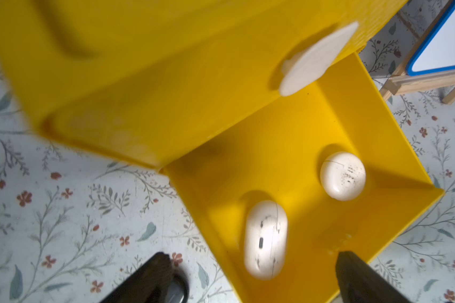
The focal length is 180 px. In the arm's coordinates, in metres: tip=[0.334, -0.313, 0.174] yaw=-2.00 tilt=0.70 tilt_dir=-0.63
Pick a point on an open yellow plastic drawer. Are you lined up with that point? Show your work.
Open yellow plastic drawer: at (286, 144)
Where the gripper would land if lowered vertically: (238, 233)
Error right in the image ≈ 0.051 m
Error up in the image ≈ 0.085 m
Image right, in the arm's axes = (cos(yaw), sin(yaw)) = (cos(-2.00), sin(-2.00)) = (-0.416, -0.909)
Image up, in the arm's axes = (-sin(yaw), cos(yaw)) = (0.909, -0.416)
Move = error right * image right + error up * image up = 0.051 * (-0.416, -0.909) + 0.085 * (0.909, -0.416) = (0.056, -0.082) m
Target = tip + move = (0.334, -0.313) + (0.056, -0.082) = (0.390, -0.395) m
Distance to move = sqrt(0.056^2 + (-0.082)^2) = 0.099 m
Lined up (within 0.02 m)? 0.099 >= 0.02, so no
